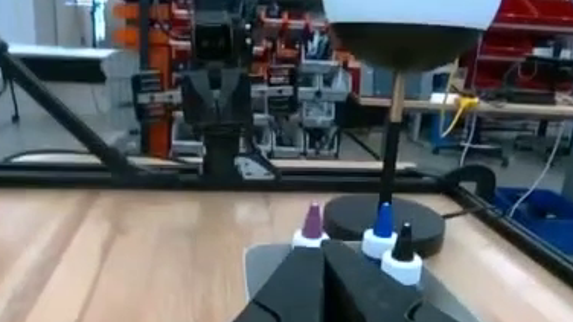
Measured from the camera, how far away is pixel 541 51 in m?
3.473

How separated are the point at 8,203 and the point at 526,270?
2.123 feet

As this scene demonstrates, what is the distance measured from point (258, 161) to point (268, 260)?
0.407 metres

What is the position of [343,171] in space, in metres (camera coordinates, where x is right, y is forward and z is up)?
(0.095, 0.826, -0.018)

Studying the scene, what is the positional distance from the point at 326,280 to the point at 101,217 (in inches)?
23.17

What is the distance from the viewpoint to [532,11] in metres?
3.460

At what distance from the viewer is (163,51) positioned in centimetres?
251.3

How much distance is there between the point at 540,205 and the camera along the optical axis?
9.336ft

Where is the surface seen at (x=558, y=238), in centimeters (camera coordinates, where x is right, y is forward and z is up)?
(141.8, 258.2, -40.7)

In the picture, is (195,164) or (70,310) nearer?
(70,310)

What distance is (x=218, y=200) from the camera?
0.703 m

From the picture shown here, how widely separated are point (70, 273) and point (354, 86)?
2.116 m

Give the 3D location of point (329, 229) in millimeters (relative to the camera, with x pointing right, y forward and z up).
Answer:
(52, 600, -84)

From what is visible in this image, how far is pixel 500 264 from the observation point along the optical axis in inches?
22.21

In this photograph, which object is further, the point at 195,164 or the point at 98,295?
the point at 195,164

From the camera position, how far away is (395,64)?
54.0cm

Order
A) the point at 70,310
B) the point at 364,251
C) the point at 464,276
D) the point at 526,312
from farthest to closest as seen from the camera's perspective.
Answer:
the point at 464,276, the point at 526,312, the point at 70,310, the point at 364,251

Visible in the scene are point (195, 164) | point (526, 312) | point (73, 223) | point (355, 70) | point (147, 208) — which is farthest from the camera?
point (355, 70)

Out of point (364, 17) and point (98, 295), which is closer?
point (98, 295)

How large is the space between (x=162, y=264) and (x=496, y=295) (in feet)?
1.130

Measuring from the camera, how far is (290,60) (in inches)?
93.49

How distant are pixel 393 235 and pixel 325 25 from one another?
205.2 cm

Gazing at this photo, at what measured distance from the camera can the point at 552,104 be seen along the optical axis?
2694 millimetres
